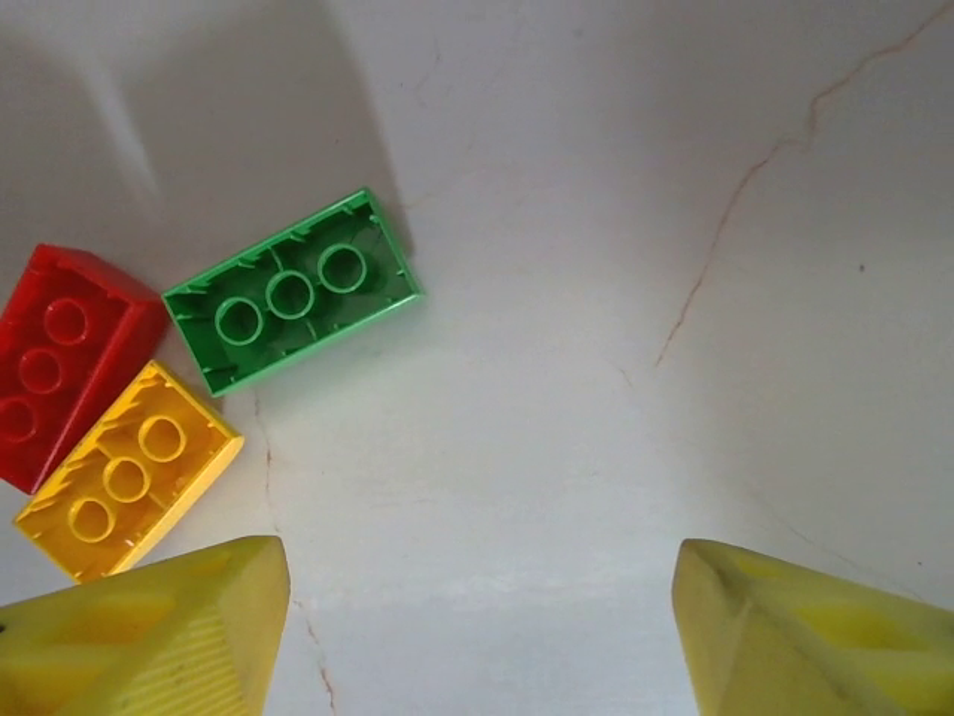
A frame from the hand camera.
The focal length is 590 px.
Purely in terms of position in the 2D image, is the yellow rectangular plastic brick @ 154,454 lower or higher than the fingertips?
higher

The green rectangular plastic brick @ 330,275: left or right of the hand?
left

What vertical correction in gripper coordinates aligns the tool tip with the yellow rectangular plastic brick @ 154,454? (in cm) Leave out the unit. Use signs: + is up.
-2.4

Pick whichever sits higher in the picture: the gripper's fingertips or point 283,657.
the gripper's fingertips

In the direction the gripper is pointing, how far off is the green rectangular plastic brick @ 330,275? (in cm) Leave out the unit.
8.2

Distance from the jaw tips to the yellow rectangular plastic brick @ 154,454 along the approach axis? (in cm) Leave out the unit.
6.2

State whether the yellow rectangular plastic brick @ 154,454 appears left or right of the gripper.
left

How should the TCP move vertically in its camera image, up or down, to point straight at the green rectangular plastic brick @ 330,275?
up

